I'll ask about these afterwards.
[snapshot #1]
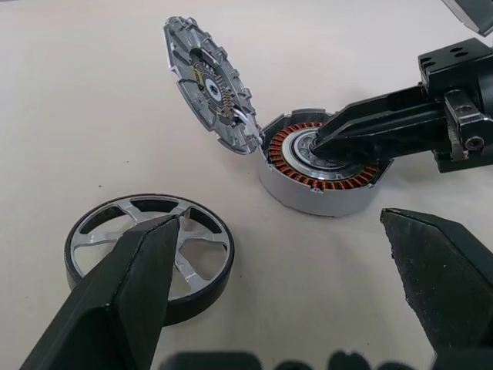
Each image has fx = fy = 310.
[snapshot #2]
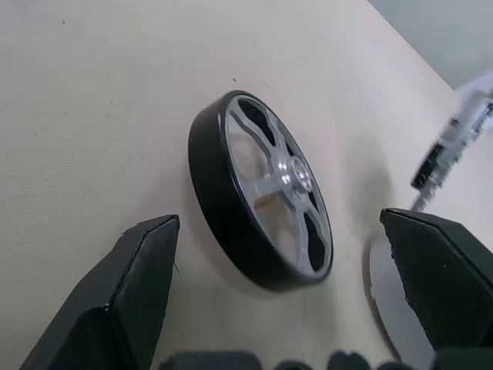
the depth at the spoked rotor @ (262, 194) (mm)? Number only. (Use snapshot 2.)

113

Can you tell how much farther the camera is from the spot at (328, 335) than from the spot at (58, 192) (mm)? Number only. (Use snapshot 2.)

43

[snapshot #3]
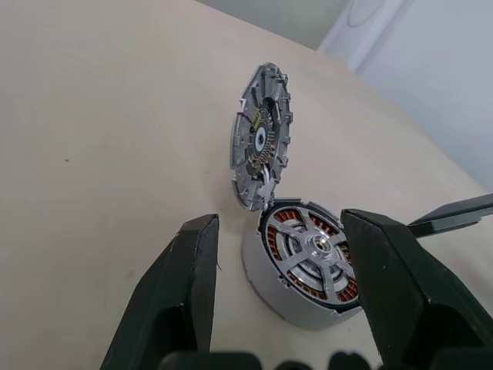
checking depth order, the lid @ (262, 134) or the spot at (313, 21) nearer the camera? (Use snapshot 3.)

lid @ (262, 134)

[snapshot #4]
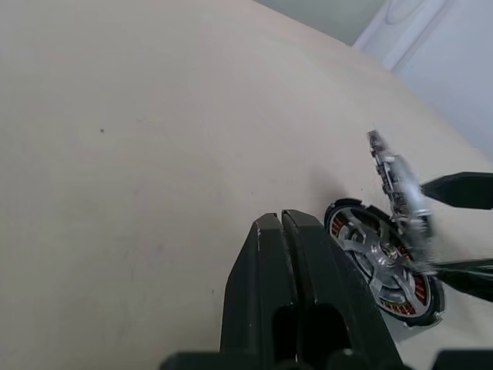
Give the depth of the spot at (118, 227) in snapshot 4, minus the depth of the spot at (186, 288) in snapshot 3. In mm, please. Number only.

78

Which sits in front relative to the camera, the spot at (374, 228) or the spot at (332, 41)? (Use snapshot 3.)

spot at (374, 228)

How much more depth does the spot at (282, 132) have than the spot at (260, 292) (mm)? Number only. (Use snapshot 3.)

30

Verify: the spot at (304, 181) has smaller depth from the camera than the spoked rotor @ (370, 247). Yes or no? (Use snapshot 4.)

no

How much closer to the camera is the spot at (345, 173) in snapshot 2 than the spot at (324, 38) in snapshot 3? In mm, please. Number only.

815

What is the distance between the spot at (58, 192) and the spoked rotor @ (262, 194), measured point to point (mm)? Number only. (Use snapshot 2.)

67

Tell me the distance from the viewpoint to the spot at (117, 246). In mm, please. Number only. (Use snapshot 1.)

74

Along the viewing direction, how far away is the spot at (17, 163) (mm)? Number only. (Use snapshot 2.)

89

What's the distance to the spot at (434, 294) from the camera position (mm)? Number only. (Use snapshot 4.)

173

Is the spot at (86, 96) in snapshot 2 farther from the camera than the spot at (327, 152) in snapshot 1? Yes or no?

no

